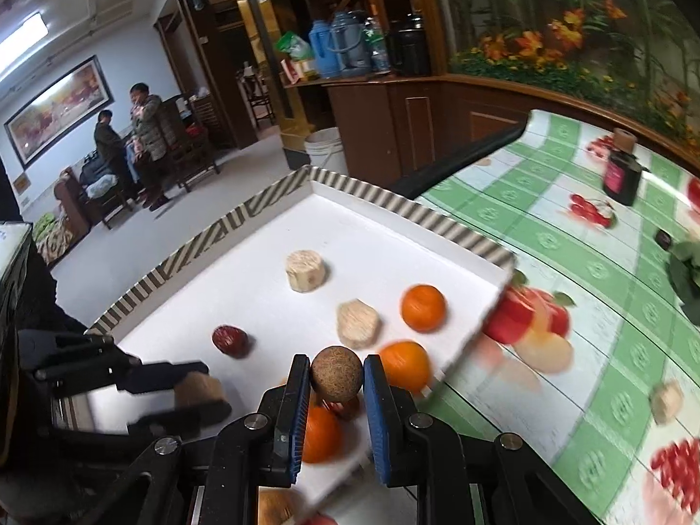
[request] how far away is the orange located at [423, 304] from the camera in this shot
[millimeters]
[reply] 178 millimeters
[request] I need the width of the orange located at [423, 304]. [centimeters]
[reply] 3.0 centimeters
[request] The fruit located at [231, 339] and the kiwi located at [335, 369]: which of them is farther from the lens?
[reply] the fruit
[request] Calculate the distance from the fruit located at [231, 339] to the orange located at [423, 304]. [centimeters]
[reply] 13.1 centimeters
